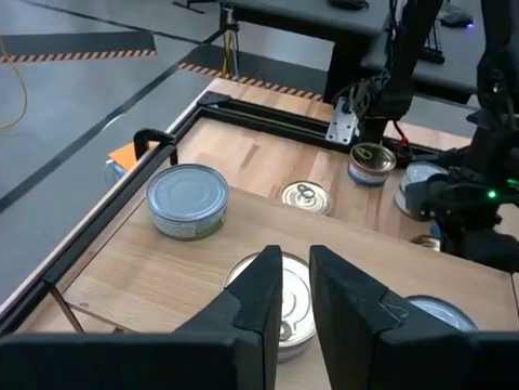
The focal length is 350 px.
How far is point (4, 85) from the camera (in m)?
2.310
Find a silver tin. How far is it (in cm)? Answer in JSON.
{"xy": [373, 160], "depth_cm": 66.6}
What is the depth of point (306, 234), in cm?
38.2
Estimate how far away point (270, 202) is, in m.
0.411
